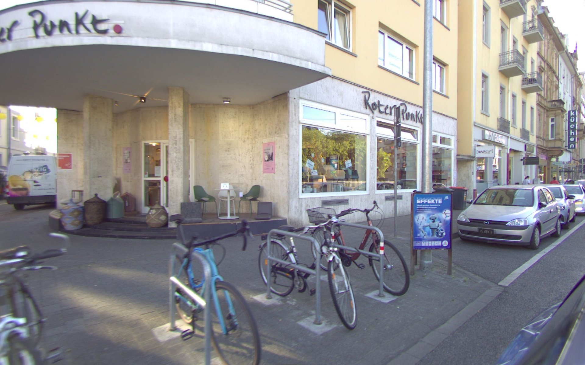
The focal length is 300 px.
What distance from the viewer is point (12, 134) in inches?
1156

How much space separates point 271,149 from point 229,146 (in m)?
1.45

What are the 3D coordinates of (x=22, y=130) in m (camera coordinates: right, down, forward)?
(-27.04, -4.73, 30.70)

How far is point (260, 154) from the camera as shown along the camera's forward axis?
8.84 m

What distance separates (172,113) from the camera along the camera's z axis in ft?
24.3

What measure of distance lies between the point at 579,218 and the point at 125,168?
55.9 ft

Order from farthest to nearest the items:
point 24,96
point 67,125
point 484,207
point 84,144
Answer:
point 67,125, point 24,96, point 84,144, point 484,207

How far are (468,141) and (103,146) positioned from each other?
17.3 m

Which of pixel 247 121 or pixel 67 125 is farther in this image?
pixel 67 125

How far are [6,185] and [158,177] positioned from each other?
9592mm

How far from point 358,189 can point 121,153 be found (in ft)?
26.3

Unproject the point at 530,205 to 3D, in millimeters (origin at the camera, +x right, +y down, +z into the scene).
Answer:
(5695, 590, 7119)

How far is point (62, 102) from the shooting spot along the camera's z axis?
30.2ft

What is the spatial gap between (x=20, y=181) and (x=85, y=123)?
8.85 m

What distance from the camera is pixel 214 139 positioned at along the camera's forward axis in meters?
9.07

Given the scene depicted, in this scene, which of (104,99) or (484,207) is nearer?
(484,207)

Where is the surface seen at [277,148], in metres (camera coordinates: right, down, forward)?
(-0.31, -0.80, 8.22)

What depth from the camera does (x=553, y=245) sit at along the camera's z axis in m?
6.98

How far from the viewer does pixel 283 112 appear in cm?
797

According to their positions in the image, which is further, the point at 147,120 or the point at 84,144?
the point at 147,120

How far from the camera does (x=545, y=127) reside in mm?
28967

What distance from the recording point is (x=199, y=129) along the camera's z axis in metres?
9.00

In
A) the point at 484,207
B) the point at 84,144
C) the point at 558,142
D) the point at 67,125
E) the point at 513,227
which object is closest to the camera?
the point at 513,227
